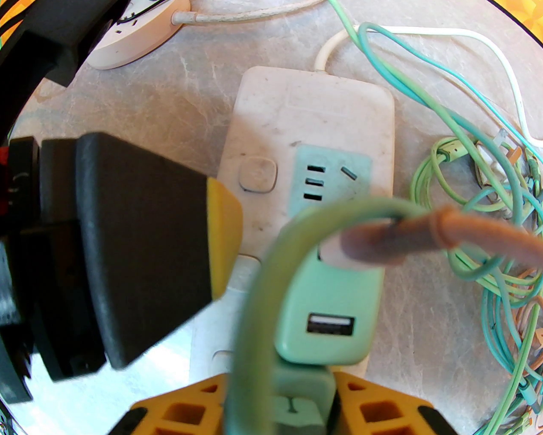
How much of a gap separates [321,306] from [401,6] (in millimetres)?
274

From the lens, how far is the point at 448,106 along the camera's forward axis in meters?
0.16

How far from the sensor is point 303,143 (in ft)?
0.41

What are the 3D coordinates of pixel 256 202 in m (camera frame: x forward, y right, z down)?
(0.120, -0.006, -0.006)

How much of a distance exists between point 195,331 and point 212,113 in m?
0.12

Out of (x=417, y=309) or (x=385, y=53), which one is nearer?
(x=417, y=309)

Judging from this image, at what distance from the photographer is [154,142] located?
162 millimetres

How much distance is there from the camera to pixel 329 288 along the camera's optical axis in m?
0.07

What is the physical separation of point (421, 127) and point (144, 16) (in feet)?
0.69

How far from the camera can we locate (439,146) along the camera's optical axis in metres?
0.15

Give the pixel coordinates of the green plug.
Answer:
(306,383)

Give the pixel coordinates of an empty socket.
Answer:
(327,181)

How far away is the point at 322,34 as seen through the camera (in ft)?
0.58

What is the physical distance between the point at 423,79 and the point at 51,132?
291 millimetres

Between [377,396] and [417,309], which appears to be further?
[417,309]

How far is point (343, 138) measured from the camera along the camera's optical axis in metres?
0.12

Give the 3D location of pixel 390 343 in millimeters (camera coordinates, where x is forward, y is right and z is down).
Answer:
(138, 67, 69)

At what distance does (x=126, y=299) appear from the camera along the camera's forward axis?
0.06 m
